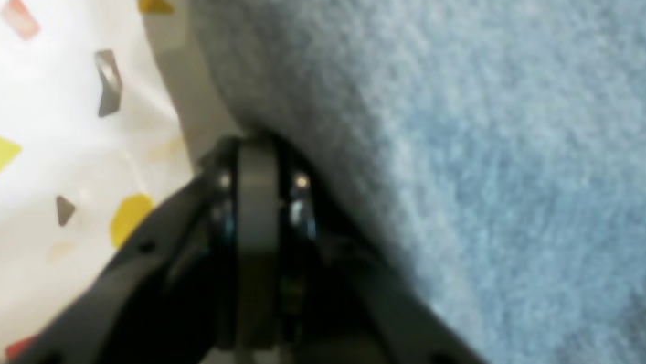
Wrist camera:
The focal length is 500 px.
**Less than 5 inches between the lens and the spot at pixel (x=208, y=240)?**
yes

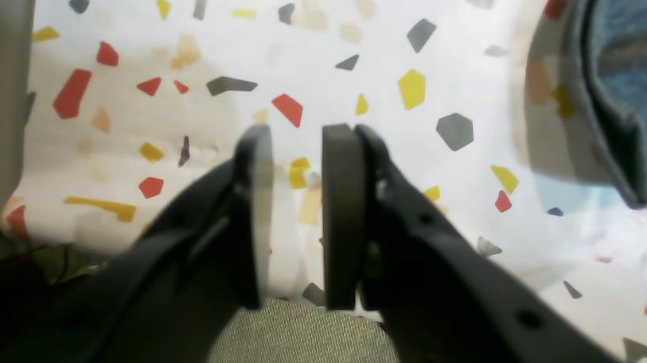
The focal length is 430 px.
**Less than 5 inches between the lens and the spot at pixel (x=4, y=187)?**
no

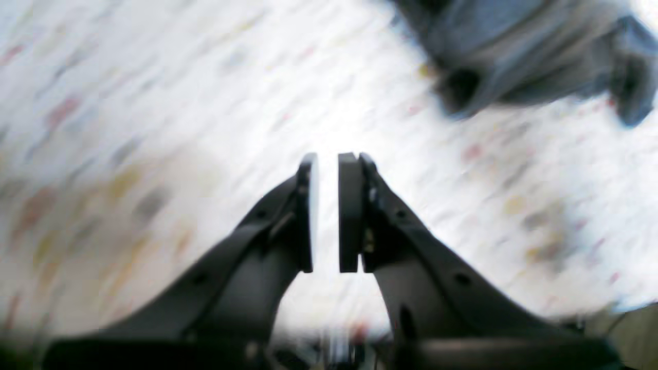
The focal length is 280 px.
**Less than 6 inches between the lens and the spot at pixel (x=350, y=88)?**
no

